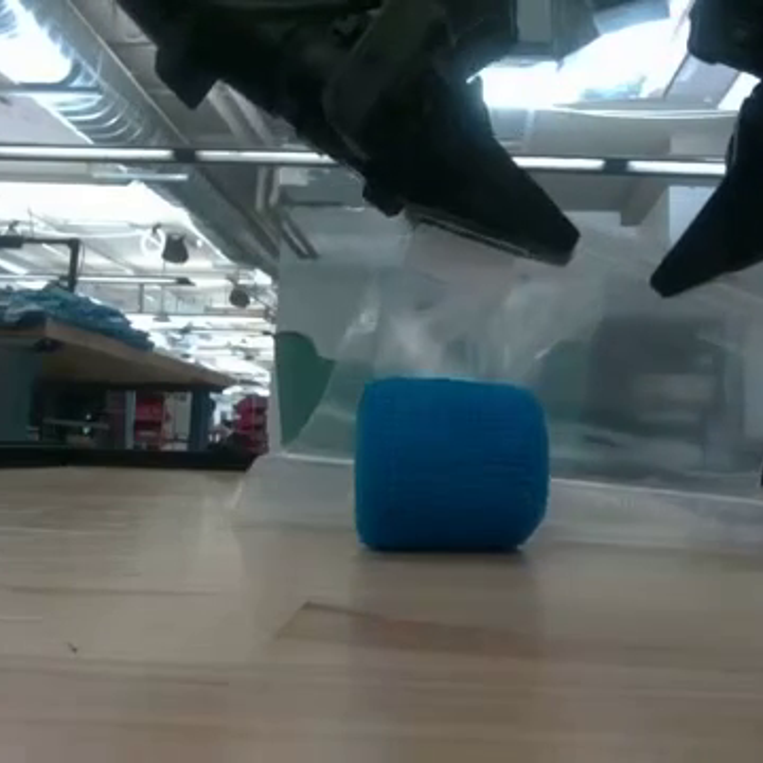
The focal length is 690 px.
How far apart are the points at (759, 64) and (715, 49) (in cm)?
2.1
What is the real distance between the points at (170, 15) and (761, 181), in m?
0.292
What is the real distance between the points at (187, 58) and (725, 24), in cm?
24.5
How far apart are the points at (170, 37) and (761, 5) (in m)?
0.262
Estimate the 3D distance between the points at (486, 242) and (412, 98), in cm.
8.9
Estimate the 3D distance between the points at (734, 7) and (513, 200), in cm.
11.3
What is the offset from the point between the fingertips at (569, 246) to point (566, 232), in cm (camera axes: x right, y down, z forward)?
-0.4, -0.3, -1.6
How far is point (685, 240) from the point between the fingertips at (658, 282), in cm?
2.4
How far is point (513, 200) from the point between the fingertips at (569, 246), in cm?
3.8
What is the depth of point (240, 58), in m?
0.320
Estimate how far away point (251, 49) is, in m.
0.316
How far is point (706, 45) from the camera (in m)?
0.313
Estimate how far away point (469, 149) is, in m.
0.301
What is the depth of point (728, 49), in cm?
30.6
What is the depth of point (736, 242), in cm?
28.2
